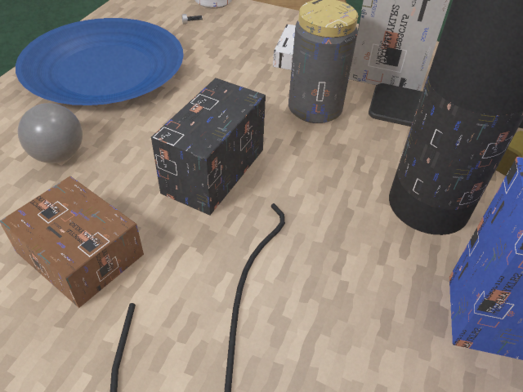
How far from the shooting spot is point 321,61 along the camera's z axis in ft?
1.826

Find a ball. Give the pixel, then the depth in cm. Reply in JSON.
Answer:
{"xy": [50, 133], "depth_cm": 51.5}

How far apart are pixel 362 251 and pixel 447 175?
0.360ft

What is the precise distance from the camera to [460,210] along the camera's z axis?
18.94 inches

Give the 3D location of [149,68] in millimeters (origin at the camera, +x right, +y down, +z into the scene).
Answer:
(-159, -182, 695)

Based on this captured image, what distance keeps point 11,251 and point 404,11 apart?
52.7 cm

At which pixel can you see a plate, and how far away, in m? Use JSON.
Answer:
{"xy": [99, 61], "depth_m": 0.702}

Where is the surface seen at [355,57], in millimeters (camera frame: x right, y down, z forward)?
(130, -191, 673)

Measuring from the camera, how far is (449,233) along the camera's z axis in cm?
50.9

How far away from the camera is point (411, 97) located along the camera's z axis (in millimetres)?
661

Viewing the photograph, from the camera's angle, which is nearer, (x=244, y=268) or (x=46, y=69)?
(x=244, y=268)

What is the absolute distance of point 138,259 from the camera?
0.473 m

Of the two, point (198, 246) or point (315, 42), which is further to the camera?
point (315, 42)

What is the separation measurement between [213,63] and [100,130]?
0.206 meters

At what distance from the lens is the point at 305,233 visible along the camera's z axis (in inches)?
19.80

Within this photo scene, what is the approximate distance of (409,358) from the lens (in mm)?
413

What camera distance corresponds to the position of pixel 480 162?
43.4cm

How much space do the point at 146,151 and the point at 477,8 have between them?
0.380 metres
